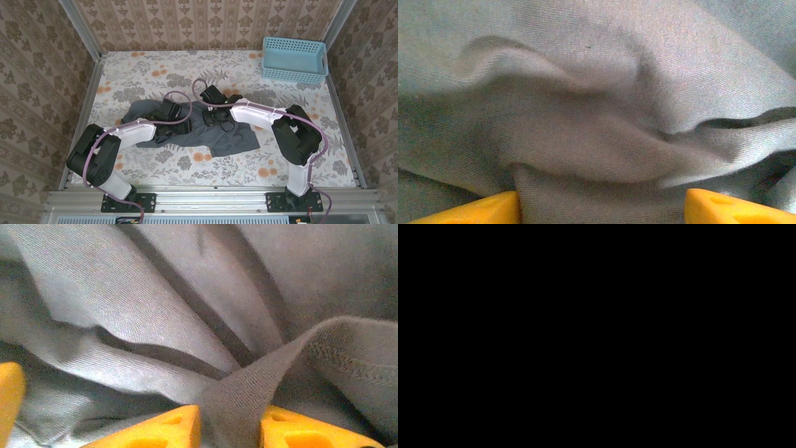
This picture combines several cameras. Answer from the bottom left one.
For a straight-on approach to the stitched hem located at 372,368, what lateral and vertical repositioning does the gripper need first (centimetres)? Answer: 5.0 centimetres right and 1.3 centimetres up
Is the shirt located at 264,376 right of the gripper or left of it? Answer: right
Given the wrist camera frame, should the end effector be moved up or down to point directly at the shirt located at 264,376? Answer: up
